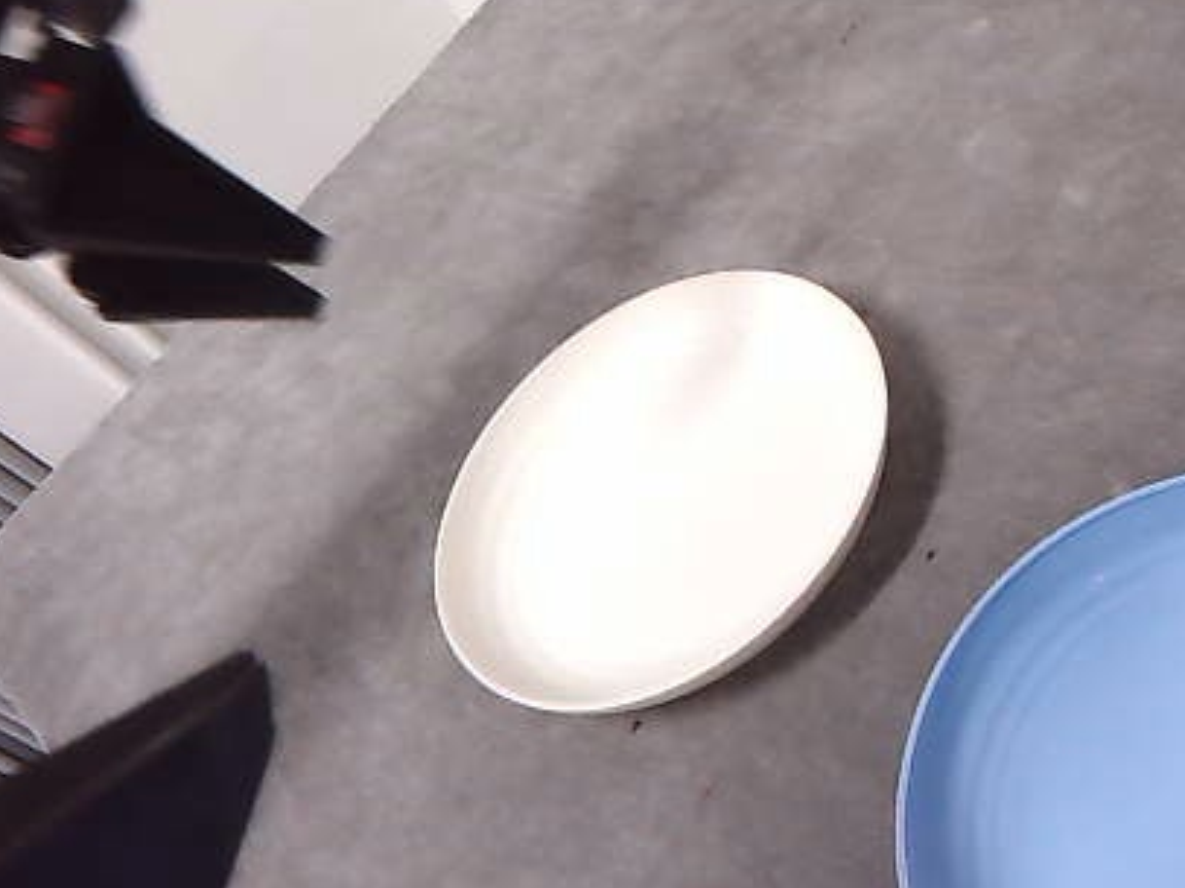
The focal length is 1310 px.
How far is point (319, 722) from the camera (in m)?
0.546
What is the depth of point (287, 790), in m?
0.530
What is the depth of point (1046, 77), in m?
0.571
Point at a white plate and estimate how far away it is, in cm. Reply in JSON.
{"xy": [655, 503], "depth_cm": 51.9}
